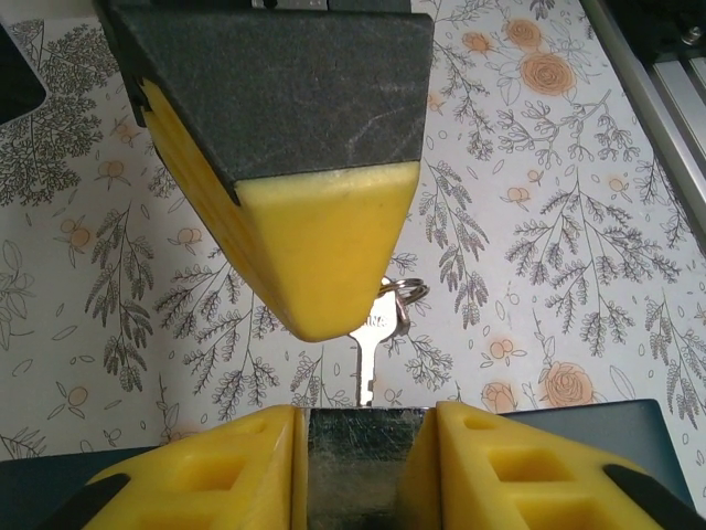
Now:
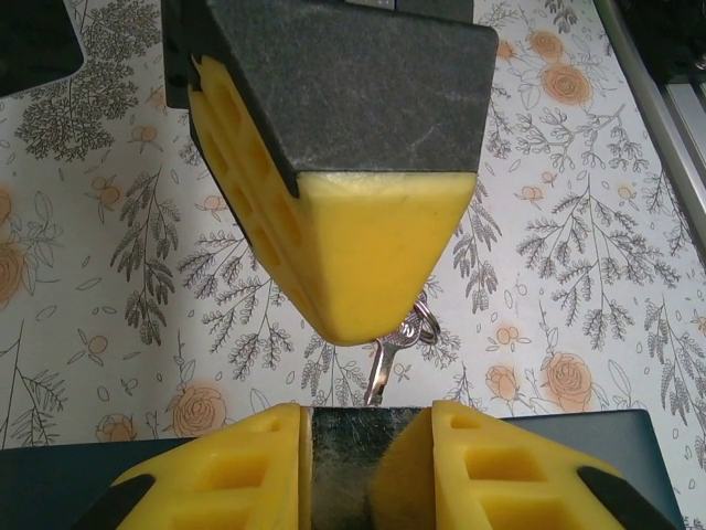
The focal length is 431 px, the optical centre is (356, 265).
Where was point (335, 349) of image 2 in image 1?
[322, 379]
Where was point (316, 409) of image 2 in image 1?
on the gripper
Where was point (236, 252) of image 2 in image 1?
[213, 286]
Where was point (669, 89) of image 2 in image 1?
[656, 69]
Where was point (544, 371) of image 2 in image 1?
[542, 384]
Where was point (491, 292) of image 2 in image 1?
[481, 304]
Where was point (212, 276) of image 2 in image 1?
[190, 313]
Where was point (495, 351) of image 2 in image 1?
[490, 367]
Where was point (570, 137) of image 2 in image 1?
[555, 130]
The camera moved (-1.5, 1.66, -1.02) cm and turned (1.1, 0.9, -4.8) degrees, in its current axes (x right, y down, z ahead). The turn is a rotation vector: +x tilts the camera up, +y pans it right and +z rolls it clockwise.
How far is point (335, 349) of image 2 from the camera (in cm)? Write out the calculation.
In image 1: (322, 379)
Lens distortion: small
Without the rotation = (322, 379) rotated by (-1.1, -0.9, 4.8) degrees = (305, 385)
Disparity in y = 385 - 349 = 36 px
Pixels from centre = 385 - 265 = 120 px
Depth = (focal length × move down - pixels from centre × move ahead) / disparity = (431 × 1.66 - 120 × (-1.02)) / 36 = (715.46 - (-122.4)) / 36 = 837.86 / 36 = 23.3 cm
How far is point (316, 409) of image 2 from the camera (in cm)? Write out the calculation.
In image 1: it moves with the camera, so can't triangulate
Estimated depth ≈ 8.8 cm
